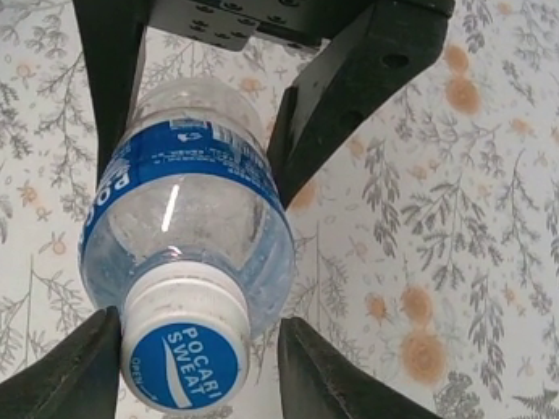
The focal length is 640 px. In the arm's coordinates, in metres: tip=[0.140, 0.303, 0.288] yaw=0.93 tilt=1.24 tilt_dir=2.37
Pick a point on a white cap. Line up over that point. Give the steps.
White cap: pixel (183, 316)
Going straight down, the gripper lands at: (199, 329)
Error right in the image ≈ -0.006 m
Error up in the image ≈ 0.001 m
Image right, in the arm's axes = (cos(yaw), sin(yaw)) = (cos(0.93), sin(0.93)) = (0.598, 0.802)
Image up, in the arm's axes = (-sin(yaw), cos(yaw)) = (-0.802, 0.598)
Move = error right · image right + error up · image up = -0.006 · (0.598, 0.802) + 0.001 · (-0.802, 0.598) = (-0.004, -0.004) m
Target = tip + move = (0.140, 0.303) + (-0.004, -0.004) = (0.136, 0.299) m
Length of the move = √((-0.004)² + (-0.004)²) = 0.006 m
Lined up to begin with (within 0.02 m)? 0.006 < 0.02, so yes
